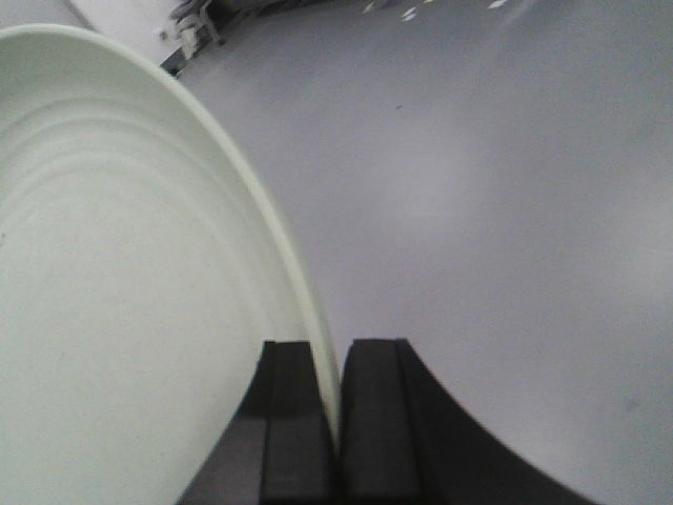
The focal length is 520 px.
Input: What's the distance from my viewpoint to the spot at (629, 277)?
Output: 116.2 centimeters
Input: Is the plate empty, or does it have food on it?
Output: It looks empty.
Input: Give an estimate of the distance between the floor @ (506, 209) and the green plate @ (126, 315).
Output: 143.4 centimeters
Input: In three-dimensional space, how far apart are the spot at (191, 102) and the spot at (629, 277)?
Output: 123.9 centimeters
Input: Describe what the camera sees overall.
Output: A pale, slightly greenish plate fills much of the left side, close to the camera, with dark gripper fingers at its rim near the bottom. Behind it is a wide, smooth grey surface with soft reflections. A few blurry objects and bright spots can be seen along the top.
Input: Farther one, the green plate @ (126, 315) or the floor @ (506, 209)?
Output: the floor
